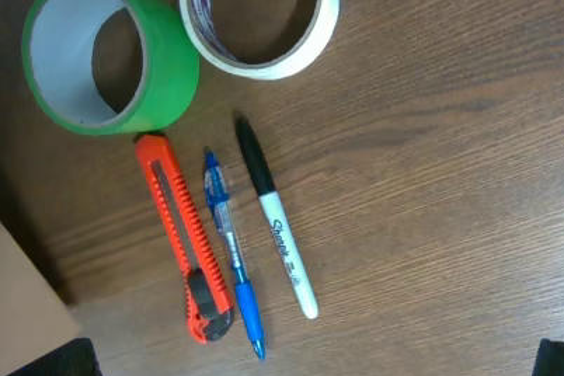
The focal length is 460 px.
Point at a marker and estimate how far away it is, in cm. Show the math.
Position in the image: (251, 153)
Edges: (238, 117), (313, 318)
Span in the image = √((313 − 238)² + (318 − 117)²) = 215 px
Real span ≈ 13.9 cm
Depth = focal length × real span ÷ span in the image = 460 × 13.9 ÷ 215 = 29.7 cm
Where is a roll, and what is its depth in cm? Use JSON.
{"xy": [77, 2], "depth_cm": 27.1}
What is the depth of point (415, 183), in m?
0.274
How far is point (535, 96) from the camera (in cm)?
25.1
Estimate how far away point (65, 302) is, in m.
0.357
